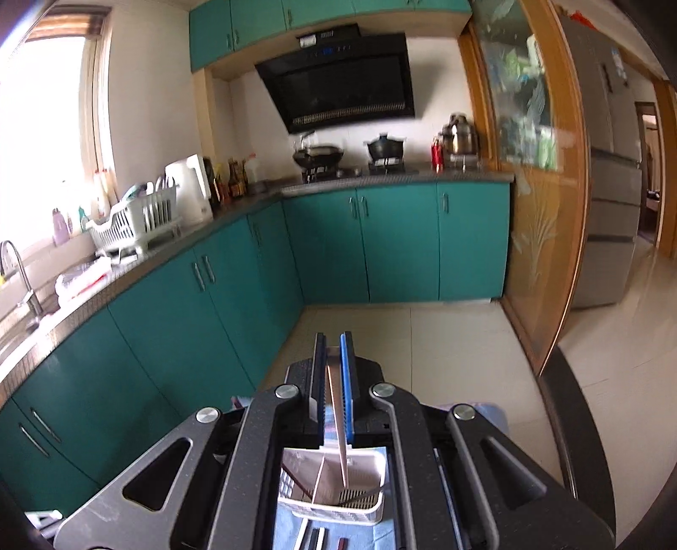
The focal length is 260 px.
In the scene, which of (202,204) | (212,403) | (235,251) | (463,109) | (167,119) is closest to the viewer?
(212,403)

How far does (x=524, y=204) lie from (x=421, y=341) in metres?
0.885

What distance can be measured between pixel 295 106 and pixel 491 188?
4.268ft

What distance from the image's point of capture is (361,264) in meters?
1.475

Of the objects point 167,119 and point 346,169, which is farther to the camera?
point 346,169

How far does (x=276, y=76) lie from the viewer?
122.1 cm

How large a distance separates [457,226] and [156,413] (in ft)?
4.942

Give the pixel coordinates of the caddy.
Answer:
(334,487)

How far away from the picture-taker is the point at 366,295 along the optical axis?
5.135ft

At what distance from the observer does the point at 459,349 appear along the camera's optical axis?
3.768 ft

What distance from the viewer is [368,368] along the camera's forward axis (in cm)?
9.5

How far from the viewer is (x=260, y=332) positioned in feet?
3.749

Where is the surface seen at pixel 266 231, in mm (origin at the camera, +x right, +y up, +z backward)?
(-333, 210, -1230)

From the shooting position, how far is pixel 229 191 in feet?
4.887

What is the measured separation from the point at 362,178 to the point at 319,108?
69.5 centimetres

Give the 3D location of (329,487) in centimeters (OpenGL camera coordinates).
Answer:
(-0.6, -26.6, -24.5)

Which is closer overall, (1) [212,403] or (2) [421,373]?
(1) [212,403]

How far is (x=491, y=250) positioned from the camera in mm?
1265
